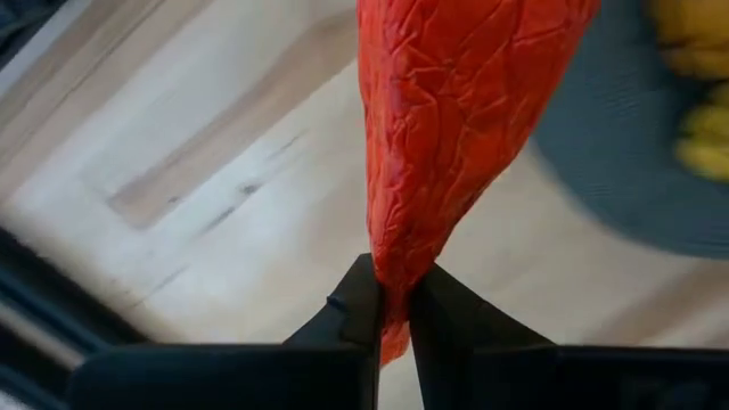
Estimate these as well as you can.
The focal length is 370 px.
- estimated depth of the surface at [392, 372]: 24.7 cm.
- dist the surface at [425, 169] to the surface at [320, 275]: 15.4 cm.
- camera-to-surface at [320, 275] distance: 21.5 cm.
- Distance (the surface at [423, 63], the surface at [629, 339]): 27.4 cm.
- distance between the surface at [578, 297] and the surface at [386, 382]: 13.6 cm.
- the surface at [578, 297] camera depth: 23.2 cm.
